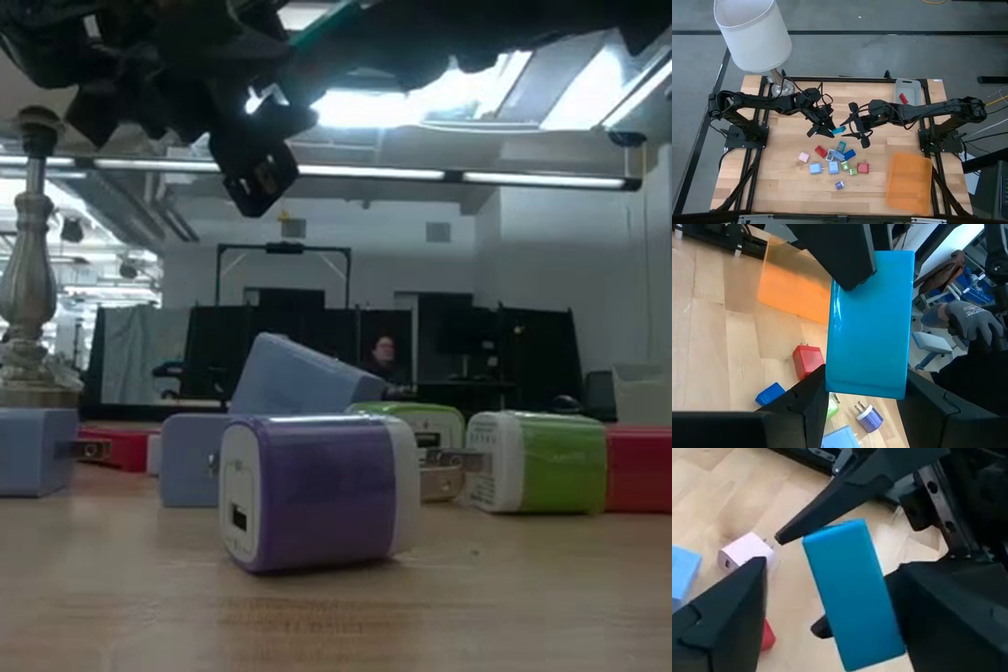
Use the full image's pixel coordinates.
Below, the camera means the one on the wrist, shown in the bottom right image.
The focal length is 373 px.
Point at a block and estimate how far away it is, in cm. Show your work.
Pixel: (852, 591)
Edges: (831, 525), (877, 663)
Apparent size = sqrt((877 - 831)^2 + (663 - 525)^2) = 145 px
Real size ≈ 3.6 cm
Distance from the camera = focal length * real size / apparent size = 373 * 3.6 / 145 = 9.3 cm
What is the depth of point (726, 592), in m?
0.081
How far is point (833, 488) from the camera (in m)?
0.149
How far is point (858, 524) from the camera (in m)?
0.092
